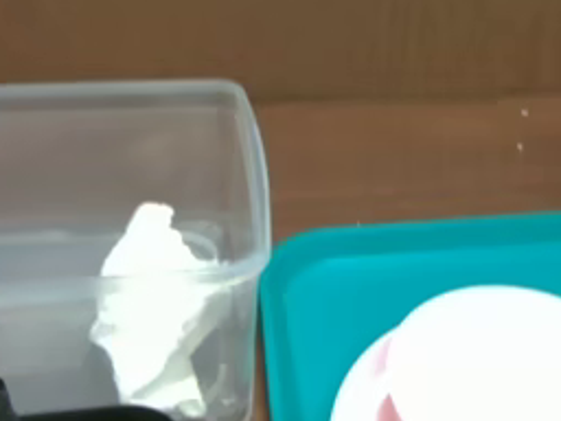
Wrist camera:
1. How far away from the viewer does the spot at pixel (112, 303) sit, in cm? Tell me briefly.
28.6 centimeters from the camera.
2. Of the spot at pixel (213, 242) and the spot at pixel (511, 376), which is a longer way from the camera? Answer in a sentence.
The spot at pixel (213, 242) is the farther one.
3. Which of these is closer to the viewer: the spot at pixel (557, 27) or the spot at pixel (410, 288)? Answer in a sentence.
The spot at pixel (410, 288) sits closer.
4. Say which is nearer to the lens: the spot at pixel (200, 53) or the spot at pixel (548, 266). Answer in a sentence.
It looks like the spot at pixel (548, 266) is nearer.
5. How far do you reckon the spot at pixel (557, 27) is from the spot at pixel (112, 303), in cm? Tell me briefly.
About 51.3 centimeters apart.
